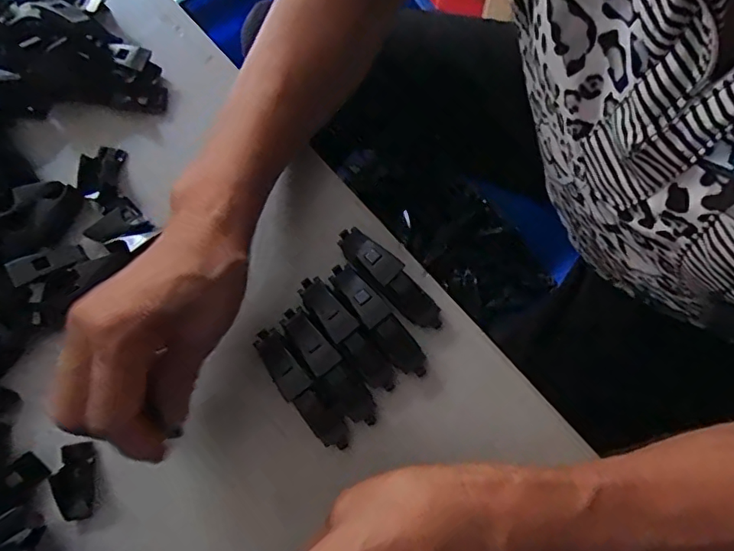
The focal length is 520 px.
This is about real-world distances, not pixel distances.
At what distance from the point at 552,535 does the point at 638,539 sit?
0.04 metres

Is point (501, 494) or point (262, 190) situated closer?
point (501, 494)

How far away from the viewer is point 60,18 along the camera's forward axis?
0.35 m

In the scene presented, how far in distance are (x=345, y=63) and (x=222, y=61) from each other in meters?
0.10

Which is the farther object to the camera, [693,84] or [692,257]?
[692,257]

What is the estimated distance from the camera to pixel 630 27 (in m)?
0.22

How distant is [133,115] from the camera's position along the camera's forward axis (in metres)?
0.37

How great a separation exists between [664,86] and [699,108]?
0.056 feet

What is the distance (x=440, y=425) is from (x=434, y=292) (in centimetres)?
8.0

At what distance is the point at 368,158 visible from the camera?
846 millimetres

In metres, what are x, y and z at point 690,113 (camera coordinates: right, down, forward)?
(0.131, -0.065, 0.206)

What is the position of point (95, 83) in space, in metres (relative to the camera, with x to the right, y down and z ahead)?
(-0.185, -0.131, 0.367)

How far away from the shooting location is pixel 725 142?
0.649ft

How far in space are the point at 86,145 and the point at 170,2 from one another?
12.5 cm

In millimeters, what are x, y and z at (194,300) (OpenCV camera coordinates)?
(-82, 12, 253)

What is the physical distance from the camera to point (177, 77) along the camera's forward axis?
1.229 ft

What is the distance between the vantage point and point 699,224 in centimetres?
21.8

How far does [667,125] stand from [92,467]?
1.143 feet

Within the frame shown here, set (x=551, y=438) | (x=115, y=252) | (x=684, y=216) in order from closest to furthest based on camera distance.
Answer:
(x=684, y=216)
(x=551, y=438)
(x=115, y=252)

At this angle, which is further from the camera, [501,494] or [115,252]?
[115,252]

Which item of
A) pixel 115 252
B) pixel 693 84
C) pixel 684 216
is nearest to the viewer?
pixel 693 84

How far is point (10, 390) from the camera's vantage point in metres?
0.33

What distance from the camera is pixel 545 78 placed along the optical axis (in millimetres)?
273
